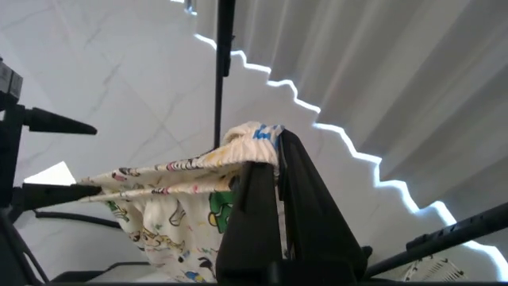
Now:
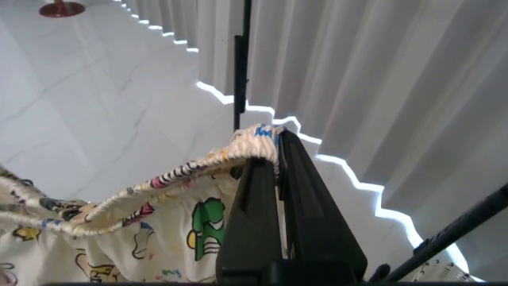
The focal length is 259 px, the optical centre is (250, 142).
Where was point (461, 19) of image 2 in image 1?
out of view
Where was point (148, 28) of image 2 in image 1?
out of view
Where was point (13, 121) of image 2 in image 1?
out of view
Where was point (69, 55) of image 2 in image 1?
out of view
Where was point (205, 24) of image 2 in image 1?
out of view
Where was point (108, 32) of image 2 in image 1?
out of view
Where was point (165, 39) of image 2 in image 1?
out of view
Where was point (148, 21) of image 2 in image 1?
out of view
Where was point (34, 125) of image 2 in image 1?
out of view
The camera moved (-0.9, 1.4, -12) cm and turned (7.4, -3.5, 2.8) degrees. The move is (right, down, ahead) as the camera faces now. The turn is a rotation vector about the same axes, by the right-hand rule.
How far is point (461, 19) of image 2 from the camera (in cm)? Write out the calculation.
Same point in image 1: out of view, so can't triangulate
Estimated depth ≈ 71.6 cm
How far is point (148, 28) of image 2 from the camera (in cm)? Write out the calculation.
Same point in image 1: out of view, so can't triangulate
Estimated depth ≈ 231.4 cm
